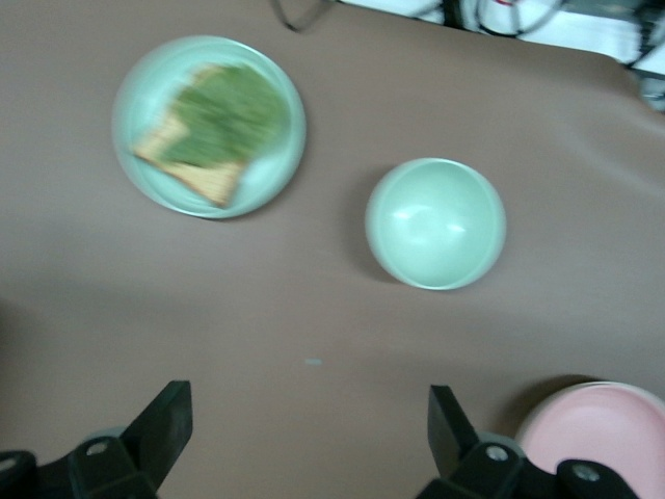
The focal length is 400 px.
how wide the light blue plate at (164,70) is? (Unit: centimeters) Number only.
22.5
